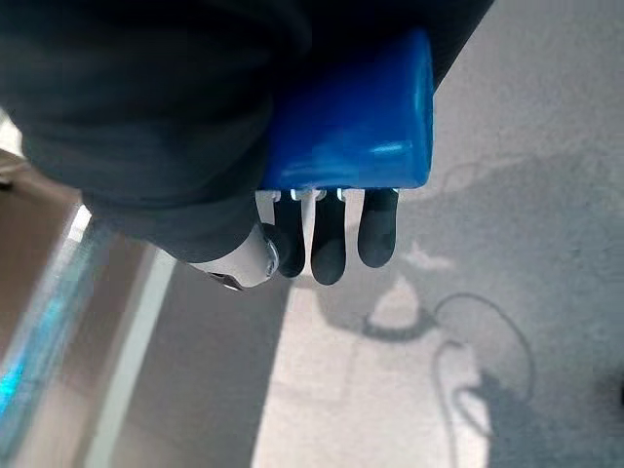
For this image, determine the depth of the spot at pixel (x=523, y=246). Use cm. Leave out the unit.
39.5
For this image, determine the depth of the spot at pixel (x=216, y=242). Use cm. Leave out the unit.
8.3
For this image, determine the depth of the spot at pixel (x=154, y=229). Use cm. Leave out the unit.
7.1
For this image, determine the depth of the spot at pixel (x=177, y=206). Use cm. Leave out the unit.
6.4
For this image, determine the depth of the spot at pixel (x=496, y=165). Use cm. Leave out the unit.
43.6
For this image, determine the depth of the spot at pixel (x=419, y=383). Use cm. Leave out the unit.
40.1
